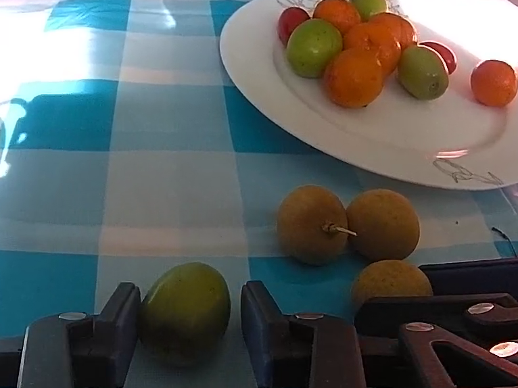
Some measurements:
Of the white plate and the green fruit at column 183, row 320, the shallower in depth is the green fruit.
